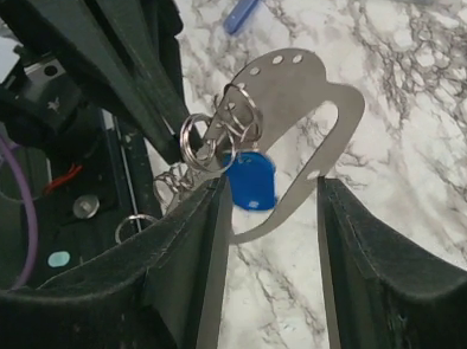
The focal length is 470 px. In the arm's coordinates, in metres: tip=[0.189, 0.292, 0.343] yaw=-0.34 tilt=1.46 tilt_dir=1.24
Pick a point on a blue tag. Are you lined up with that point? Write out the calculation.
Blue tag: at (251, 174)
Where the gripper would land if it went straight down: (321, 347)
Offset right in the image ≈ -0.012 m
Offset up in the image ≈ 0.020 m
Image right, in the arm's axes = (cos(yaw), sin(yaw)) = (cos(-0.34), sin(-0.34)) = (0.943, -0.333)
Image up, in the arm's axes = (-sin(yaw), cos(yaw)) = (0.333, 0.943)
Move = offset right × image right + offset up × image up = -0.012 × (0.943, -0.333) + 0.020 × (0.333, 0.943) = (-0.005, 0.023) m
New position = tip + move = (0.189, 0.292) + (-0.005, 0.023) = (0.184, 0.315) m
Length of the move = √((-0.005)² + 0.023²) = 0.024 m
Lined up (within 0.02 m)? 0.024 ≥ 0.02, so no
